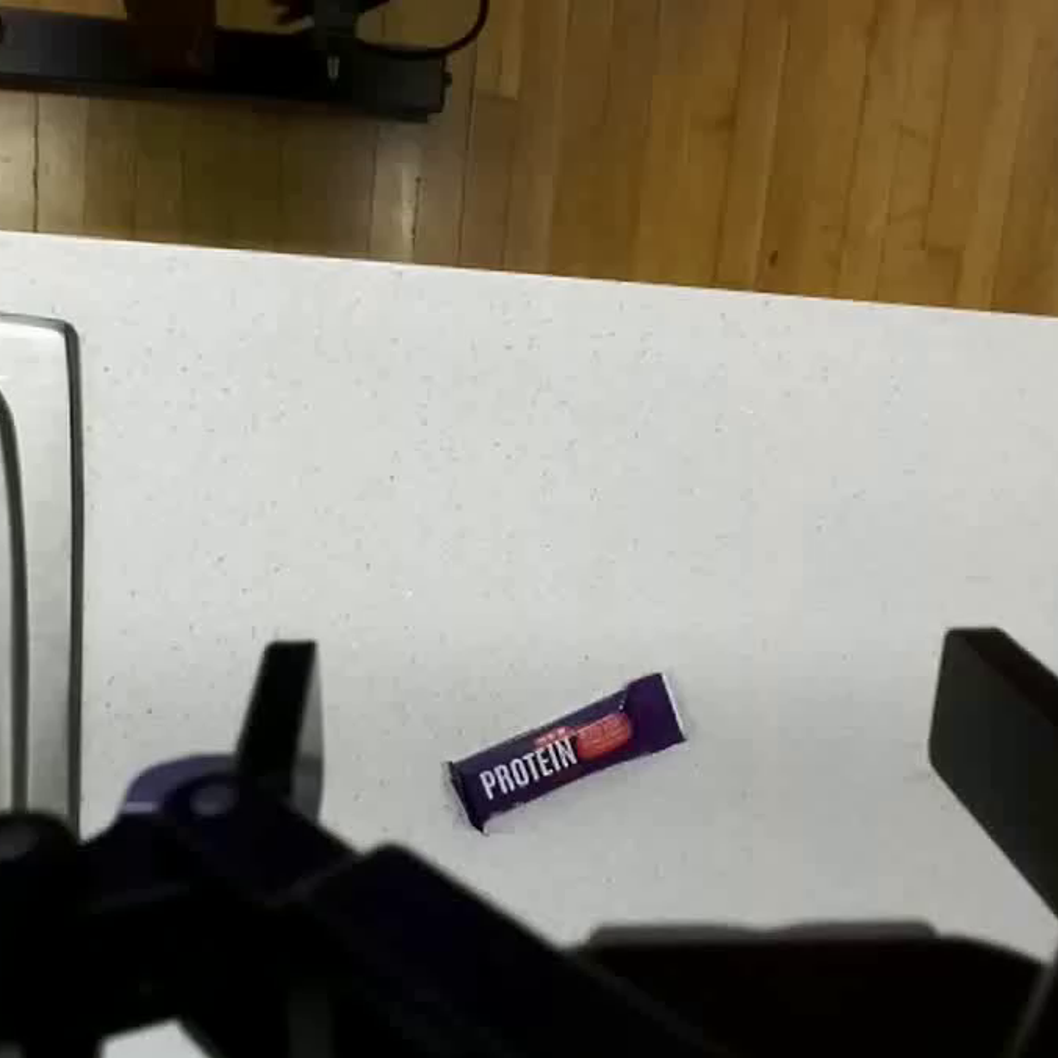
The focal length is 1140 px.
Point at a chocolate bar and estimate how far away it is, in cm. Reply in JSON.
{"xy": [614, 730], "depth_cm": 67.0}
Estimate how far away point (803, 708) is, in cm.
70.7
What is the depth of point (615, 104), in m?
1.469
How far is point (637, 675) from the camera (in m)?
0.685
